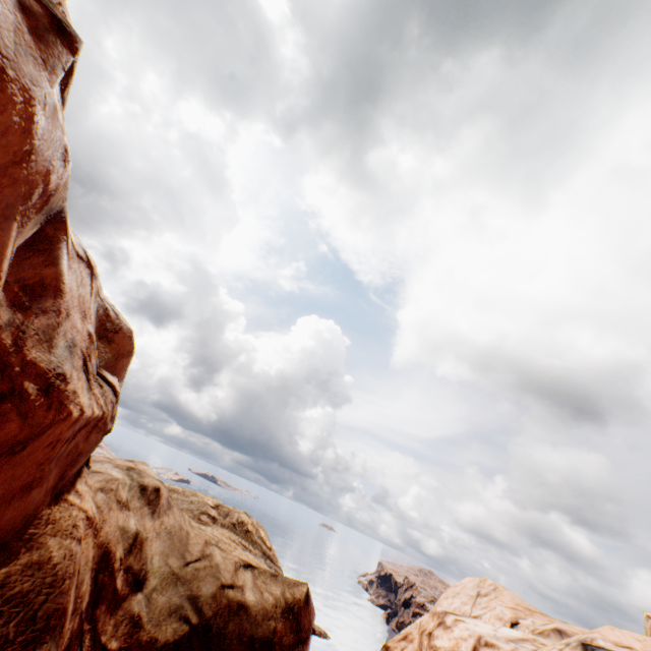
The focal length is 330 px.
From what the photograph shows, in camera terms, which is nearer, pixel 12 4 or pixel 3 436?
pixel 12 4

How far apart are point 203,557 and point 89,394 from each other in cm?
548

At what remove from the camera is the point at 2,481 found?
12.6ft

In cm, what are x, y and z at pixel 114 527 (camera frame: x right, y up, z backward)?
(-421, -403, -650)

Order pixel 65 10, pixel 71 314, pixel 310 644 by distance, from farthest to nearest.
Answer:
pixel 310 644 > pixel 65 10 > pixel 71 314

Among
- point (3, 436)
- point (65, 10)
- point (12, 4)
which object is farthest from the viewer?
point (65, 10)

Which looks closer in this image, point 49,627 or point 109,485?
point 49,627

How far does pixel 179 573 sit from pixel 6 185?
826 centimetres

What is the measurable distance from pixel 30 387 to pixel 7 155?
8.25 ft

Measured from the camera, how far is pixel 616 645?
16781 mm

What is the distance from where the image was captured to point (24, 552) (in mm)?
4113

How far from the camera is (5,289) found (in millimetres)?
3643

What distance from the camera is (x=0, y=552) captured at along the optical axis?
3957 millimetres

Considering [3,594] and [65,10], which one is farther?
[65,10]

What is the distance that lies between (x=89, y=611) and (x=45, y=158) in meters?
6.66

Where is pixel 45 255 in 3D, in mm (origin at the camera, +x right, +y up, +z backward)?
(-3720, 925, -4320)

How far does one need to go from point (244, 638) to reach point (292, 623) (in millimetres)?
1344

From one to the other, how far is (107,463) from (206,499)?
533 cm

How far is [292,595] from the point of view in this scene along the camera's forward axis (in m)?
8.23

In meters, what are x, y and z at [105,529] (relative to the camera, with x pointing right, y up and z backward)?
(-4.12, -3.82, -6.09)

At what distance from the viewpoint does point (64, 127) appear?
3.65m

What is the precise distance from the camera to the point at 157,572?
283 inches

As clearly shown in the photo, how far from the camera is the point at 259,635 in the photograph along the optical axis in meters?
6.90
